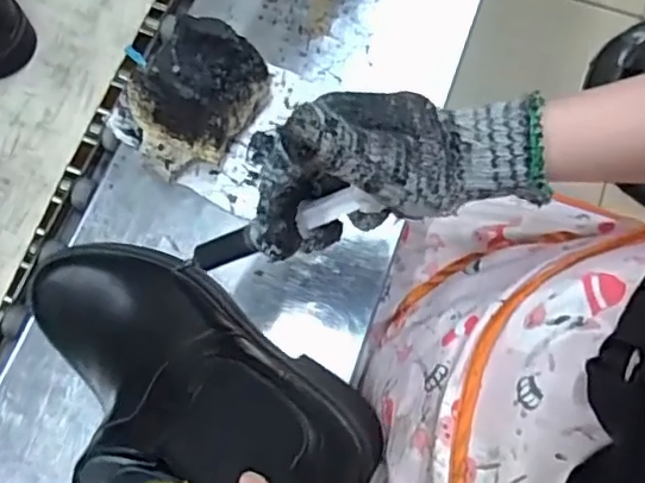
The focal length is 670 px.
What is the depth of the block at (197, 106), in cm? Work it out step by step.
Opposite edges: (245, 37), (146, 157)
Physical size ≈ 11.4 cm
Size in the image = √((245 - 146)² + (157 - 37)²) = 156 px
Distance = focal length · physical size / size in the image = 670 · 11.4 / 156 = 49.0 cm
